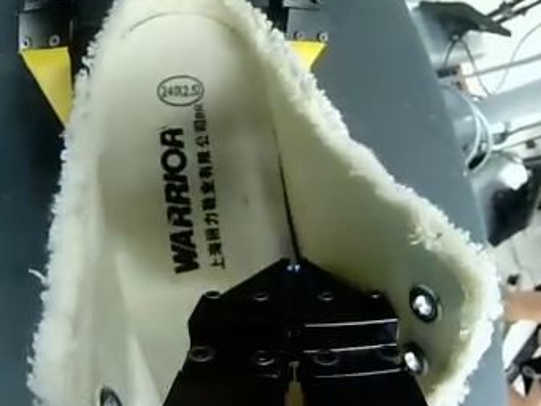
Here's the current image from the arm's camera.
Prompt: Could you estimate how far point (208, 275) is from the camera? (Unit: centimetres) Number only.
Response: 11.4

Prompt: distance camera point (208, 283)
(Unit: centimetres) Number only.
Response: 11.4

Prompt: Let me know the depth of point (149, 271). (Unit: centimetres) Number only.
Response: 10.8

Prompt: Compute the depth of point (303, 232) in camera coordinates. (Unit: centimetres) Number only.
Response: 11.4

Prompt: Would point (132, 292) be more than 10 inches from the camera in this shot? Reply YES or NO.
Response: NO

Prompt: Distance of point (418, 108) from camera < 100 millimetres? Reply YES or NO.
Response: NO

